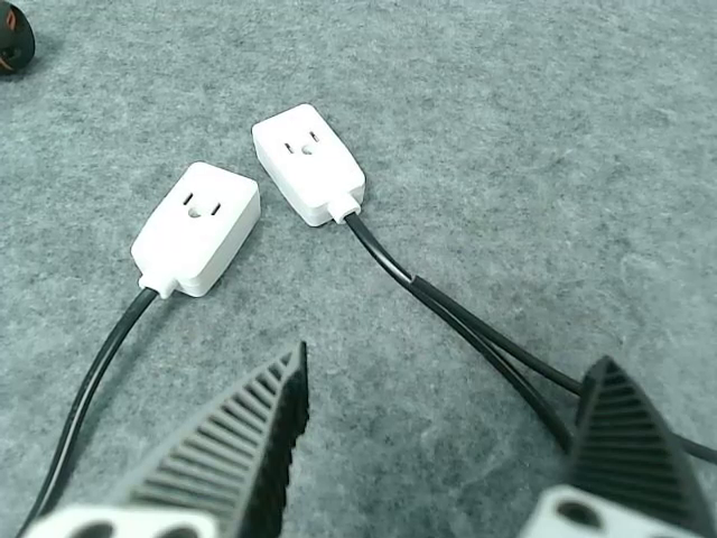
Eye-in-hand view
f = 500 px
[request] Is pixel 604,244 out past 12 inches from the camera? True or false?
[reply] false
[request] What depth does the camera see pixel 520,410 at (inches)?
[reply] 7.0 inches
[request] How far away from the viewer does pixel 441,436 sit (inches)?
[reply] 6.8 inches
[request] Of pixel 66,112 and pixel 495,432, which lies nearer to the camera?
[reply] pixel 495,432
